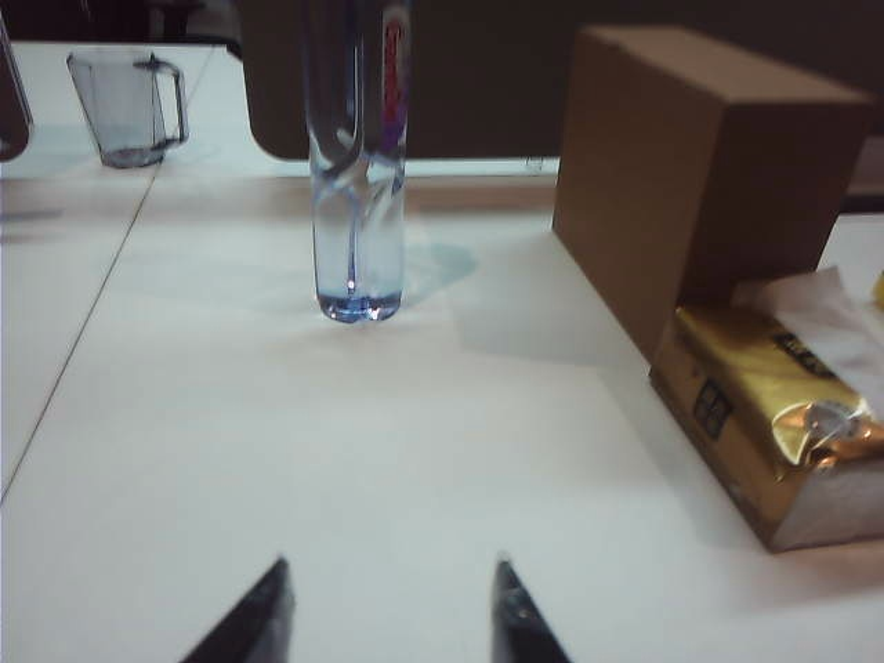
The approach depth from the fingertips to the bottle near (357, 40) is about 32 cm.
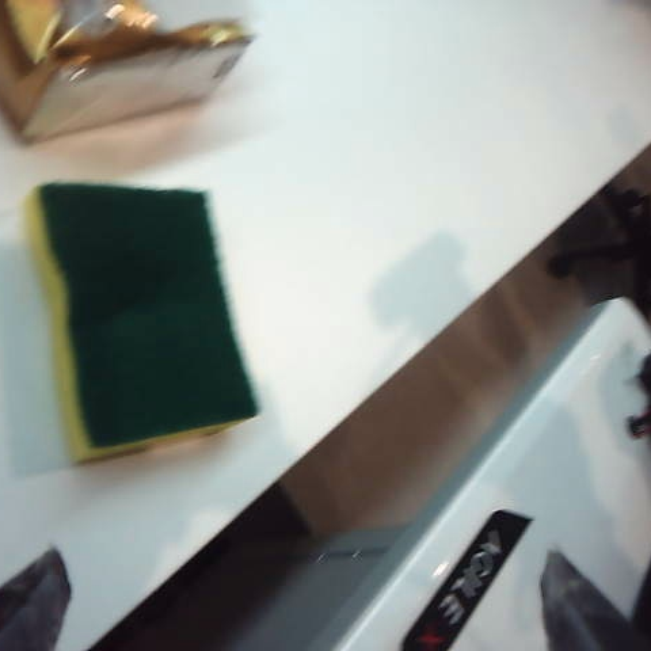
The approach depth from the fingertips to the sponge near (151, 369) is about 13 cm.
